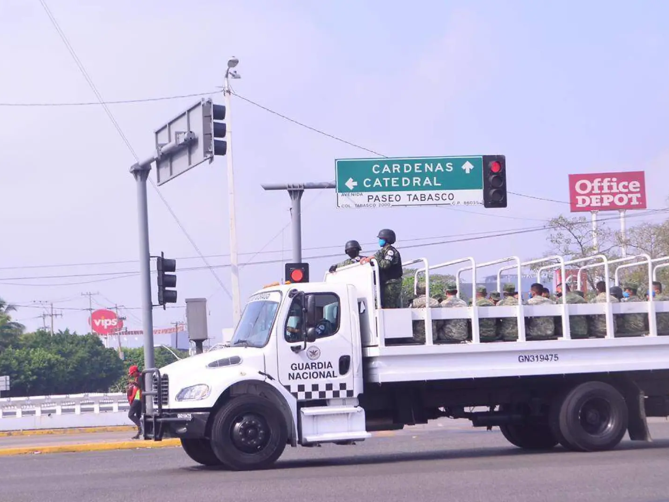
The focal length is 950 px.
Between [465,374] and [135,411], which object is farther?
[135,411]

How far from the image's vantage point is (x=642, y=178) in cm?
4992

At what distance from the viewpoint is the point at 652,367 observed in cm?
1373

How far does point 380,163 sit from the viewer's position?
65.7 feet

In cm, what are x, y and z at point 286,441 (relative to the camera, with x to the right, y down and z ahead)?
(-64, 253, 1271)

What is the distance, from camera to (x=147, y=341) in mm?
18790

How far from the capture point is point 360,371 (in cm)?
1307

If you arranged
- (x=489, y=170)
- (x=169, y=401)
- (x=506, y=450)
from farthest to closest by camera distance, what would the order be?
(x=489, y=170)
(x=506, y=450)
(x=169, y=401)

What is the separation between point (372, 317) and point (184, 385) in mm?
2712

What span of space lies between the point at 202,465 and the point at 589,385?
570cm

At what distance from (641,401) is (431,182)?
7.74 meters

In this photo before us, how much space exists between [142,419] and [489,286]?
37.4 m

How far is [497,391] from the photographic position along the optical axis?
13772 mm

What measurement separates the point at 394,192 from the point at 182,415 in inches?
357

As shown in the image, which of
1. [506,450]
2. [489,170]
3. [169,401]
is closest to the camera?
[169,401]

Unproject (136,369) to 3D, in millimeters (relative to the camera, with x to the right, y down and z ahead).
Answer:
(-4187, 2517, 20340)

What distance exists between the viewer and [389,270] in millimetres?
13333

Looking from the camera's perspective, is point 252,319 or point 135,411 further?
point 135,411

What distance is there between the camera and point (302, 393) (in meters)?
12.9

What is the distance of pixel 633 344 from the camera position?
1371 cm

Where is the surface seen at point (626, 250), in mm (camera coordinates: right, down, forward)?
(12048, -29, 38898)

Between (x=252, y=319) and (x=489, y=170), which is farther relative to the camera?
(x=489, y=170)

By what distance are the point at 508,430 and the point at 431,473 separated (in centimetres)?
374
